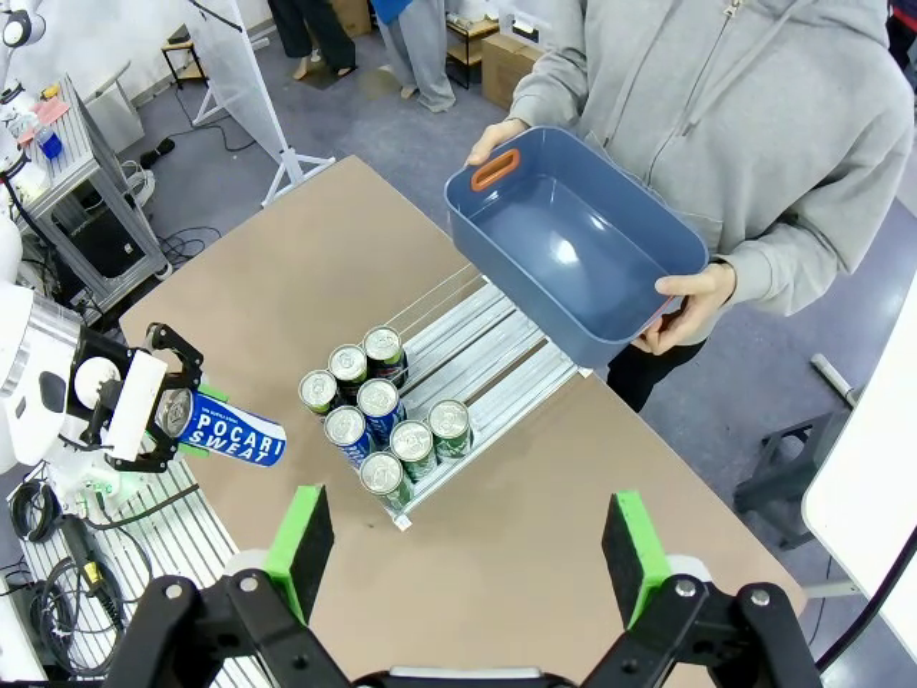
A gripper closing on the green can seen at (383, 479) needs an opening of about 4.8 centimetres.
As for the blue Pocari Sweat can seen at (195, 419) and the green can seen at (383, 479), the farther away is the green can.
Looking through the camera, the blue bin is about 66.6 centimetres away.
